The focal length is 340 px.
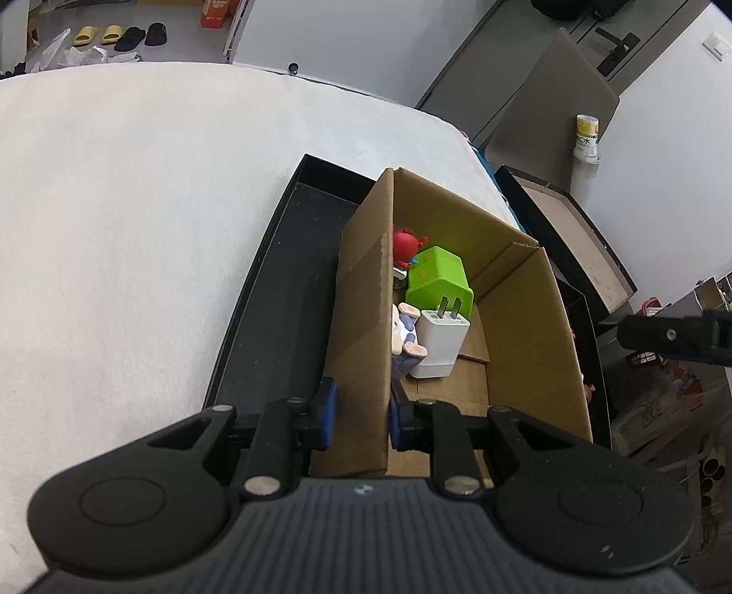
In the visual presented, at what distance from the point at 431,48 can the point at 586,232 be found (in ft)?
3.567

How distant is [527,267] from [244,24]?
1403 mm

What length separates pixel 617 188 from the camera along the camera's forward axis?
732 millimetres

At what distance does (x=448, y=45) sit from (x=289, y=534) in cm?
171.9

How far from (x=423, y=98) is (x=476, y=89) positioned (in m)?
0.365

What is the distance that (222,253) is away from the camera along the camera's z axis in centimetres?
24.2

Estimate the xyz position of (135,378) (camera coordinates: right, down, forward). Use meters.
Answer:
(-0.138, 0.045, 0.171)

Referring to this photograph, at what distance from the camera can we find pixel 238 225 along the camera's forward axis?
26.2 centimetres

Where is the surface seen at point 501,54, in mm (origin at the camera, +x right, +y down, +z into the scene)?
(563, -1018, 1019)

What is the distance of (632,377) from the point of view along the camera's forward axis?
695mm

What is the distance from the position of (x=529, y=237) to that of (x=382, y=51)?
4.620ft

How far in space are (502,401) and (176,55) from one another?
1.763m

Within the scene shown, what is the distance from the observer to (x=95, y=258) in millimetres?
189

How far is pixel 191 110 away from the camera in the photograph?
304 mm

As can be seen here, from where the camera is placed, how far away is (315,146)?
36.2cm

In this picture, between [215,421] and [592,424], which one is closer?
[215,421]

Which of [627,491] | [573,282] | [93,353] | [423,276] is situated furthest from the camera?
[573,282]

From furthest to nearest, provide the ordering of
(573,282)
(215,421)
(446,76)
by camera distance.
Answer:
(446,76) → (573,282) → (215,421)

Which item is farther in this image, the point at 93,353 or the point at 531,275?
the point at 531,275

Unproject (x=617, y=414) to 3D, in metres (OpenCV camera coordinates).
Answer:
(0.706, 0.302, 0.713)

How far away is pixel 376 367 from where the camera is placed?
13.9cm

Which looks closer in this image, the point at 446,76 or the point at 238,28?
the point at 238,28

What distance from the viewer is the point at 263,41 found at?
3.391ft
